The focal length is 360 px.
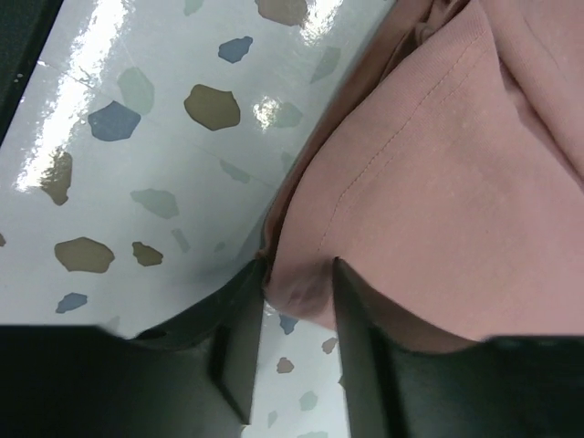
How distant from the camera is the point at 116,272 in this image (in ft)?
0.443

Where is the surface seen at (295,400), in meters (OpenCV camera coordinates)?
(-0.002, 0.093, 0.190)

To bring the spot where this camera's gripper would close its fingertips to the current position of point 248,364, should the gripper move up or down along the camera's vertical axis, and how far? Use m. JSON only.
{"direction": "down", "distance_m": 0.027}

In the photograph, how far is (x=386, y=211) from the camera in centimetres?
14.8

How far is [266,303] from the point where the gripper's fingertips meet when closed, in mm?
24

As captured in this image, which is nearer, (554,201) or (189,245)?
(189,245)

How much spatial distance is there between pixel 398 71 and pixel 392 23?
1.9 centimetres

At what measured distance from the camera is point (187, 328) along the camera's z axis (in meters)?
0.079

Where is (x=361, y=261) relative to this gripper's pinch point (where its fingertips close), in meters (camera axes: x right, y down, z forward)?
(0.028, -0.002, 0.007)

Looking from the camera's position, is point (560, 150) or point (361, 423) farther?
point (560, 150)

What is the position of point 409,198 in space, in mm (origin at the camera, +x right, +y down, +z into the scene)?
(45, -11, 148)

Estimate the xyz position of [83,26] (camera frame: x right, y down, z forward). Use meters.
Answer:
(-0.063, -0.058, 0.104)

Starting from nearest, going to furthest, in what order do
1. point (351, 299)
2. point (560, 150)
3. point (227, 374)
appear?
point (227, 374)
point (351, 299)
point (560, 150)

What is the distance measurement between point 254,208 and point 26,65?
8.3cm

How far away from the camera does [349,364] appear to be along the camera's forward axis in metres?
0.103

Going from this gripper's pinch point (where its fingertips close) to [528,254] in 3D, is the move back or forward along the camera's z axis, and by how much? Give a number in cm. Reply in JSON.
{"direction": "forward", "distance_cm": 2.7}

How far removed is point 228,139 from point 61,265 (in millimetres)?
76

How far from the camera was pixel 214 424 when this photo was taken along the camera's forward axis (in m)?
0.073

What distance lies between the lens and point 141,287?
14.0cm

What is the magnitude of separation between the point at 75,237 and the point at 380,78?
124mm

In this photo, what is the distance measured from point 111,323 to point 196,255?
0.044 metres

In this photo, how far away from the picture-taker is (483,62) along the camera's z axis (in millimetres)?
128

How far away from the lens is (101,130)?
0.380 feet

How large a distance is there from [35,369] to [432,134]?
0.139m

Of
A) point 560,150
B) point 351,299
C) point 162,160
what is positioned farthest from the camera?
point 560,150

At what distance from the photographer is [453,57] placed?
125 millimetres
